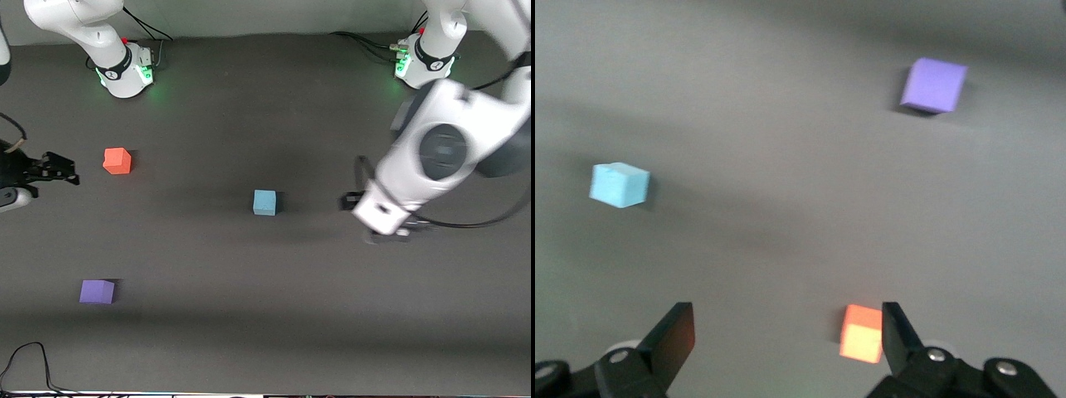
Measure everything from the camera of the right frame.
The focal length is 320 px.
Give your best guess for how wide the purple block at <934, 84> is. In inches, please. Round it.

3 in

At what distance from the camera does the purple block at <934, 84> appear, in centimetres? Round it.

44 cm

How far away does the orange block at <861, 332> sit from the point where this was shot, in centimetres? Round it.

53 cm

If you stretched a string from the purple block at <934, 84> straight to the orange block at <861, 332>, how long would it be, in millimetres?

399 mm

